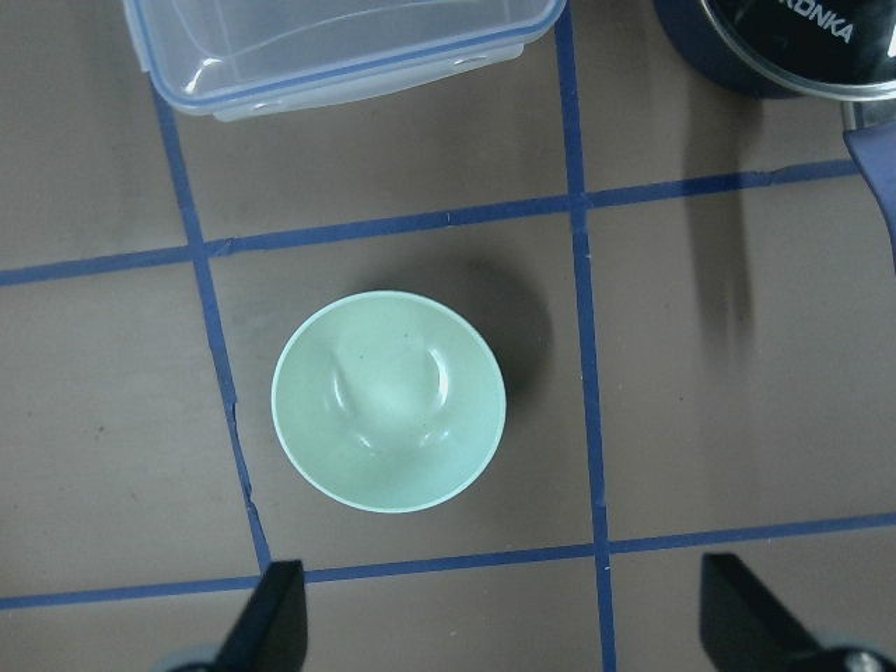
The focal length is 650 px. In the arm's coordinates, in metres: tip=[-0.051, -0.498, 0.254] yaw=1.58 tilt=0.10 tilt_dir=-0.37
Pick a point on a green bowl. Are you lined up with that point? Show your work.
Green bowl: at (389, 402)
Where the gripper would land: (486, 362)
Offset right in the image ≈ -0.063 m
Offset up in the image ≈ -0.039 m
Image right, in the arm's axes = (cos(yaw), sin(yaw)) = (cos(1.58), sin(1.58)) = (-0.009, 1.000)
Image up, in the arm's axes = (-sin(yaw), cos(yaw)) = (-1.000, -0.009)
Move = offset right × image right + offset up × image up = -0.063 × (-0.009, 1.000) + (-0.039) × (-1.000, -0.009) = (0.040, -0.063) m
New position = tip + move = (-0.051, -0.498) + (0.040, -0.063) = (-0.011, -0.561) m
Distance to move = √(0.040² + (-0.063)²) = 0.075 m
Lined up (within 0.02 m)? 0.075 ≥ 0.02, so no
